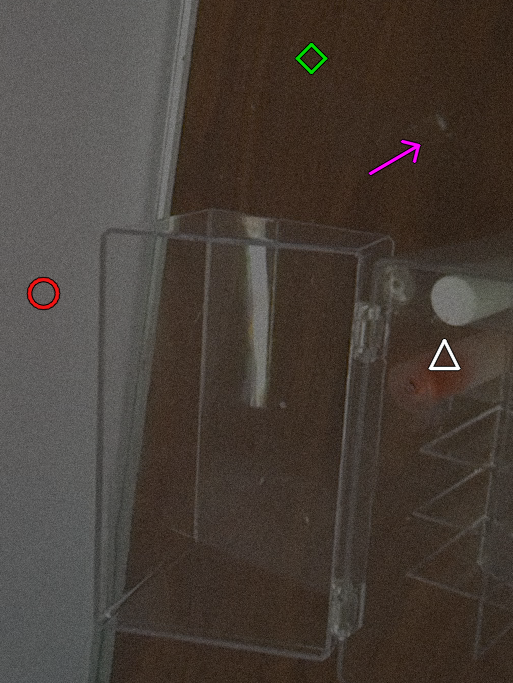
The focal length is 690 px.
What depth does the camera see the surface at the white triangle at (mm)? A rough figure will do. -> About 275 mm.
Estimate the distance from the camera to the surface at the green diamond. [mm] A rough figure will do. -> About 385 mm.
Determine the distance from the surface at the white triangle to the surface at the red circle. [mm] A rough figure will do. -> About 322 mm.
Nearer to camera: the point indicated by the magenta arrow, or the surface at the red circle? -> The point indicated by the magenta arrow.
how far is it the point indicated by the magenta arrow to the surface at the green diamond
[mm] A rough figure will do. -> About 91 mm.
